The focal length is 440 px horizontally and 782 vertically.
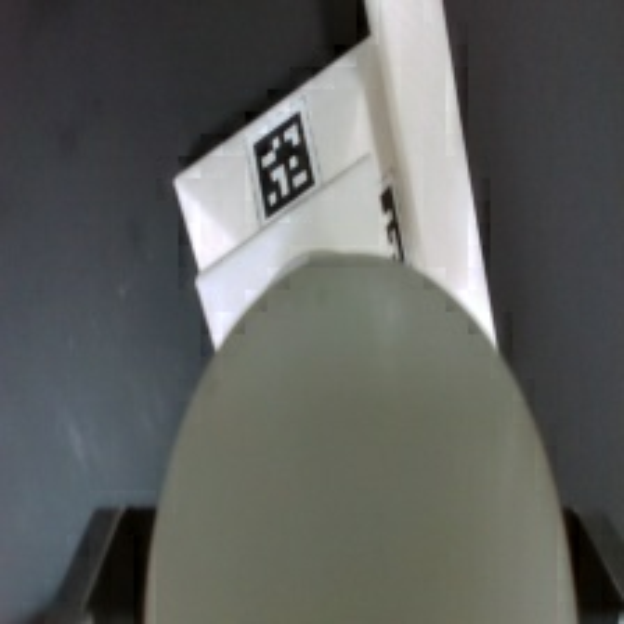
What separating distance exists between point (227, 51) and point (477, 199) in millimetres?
112

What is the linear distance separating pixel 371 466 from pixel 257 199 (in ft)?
0.379

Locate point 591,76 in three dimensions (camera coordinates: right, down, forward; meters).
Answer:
(0.116, -0.055, 0.186)

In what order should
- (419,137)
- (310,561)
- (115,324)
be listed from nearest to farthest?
(310,561) < (419,137) < (115,324)

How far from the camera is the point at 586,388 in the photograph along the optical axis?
0.210 metres

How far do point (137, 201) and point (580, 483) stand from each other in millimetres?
222

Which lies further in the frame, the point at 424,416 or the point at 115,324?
the point at 115,324

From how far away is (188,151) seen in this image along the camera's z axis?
0.606ft

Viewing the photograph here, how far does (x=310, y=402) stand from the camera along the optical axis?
0.223 feet

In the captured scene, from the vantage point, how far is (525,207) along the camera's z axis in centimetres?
19.5

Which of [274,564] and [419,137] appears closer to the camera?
[274,564]

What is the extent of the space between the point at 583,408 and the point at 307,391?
0.194m

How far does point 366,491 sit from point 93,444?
0.180 m

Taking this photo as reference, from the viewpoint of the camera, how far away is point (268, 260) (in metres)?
0.130

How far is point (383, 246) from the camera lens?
0.433 feet

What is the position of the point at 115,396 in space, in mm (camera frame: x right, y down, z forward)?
(-92, 23, 201)

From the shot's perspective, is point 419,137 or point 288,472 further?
point 419,137

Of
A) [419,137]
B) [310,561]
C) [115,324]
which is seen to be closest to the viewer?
[310,561]

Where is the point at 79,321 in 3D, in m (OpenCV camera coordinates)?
(-0.105, 0.004, 0.195)

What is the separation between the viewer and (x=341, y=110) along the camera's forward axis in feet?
0.561

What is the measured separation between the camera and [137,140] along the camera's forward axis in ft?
0.600

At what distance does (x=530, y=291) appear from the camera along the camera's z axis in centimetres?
20.1

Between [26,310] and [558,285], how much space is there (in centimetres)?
23.7
